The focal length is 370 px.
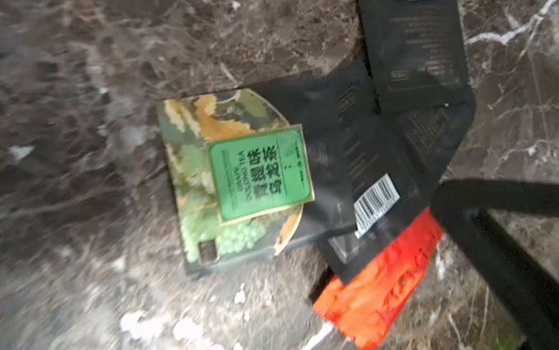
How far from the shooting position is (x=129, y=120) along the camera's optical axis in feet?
0.550

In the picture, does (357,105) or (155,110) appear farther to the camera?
(357,105)

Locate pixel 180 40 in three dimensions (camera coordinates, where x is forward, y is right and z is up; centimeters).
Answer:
(17.5, -4.5, 5.8)

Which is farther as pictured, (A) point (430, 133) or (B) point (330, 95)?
(A) point (430, 133)

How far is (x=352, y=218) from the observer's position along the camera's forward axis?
203 millimetres

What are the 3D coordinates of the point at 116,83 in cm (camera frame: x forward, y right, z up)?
(16.5, -6.9, 3.7)

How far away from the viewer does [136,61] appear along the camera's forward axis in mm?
168

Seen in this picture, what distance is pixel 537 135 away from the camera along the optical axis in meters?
0.289

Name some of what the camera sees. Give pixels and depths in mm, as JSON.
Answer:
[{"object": "green sachet", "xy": [240, 179], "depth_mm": 182}]

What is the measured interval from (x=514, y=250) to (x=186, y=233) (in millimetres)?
137

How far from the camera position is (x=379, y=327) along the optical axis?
220mm

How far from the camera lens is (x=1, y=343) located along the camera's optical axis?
152 mm

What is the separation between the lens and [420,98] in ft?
0.739

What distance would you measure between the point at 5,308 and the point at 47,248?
0.082 feet

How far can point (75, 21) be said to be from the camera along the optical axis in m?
0.158

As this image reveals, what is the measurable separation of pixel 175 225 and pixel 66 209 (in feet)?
0.144

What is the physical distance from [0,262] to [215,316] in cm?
9.0

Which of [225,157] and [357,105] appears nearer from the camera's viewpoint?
[225,157]
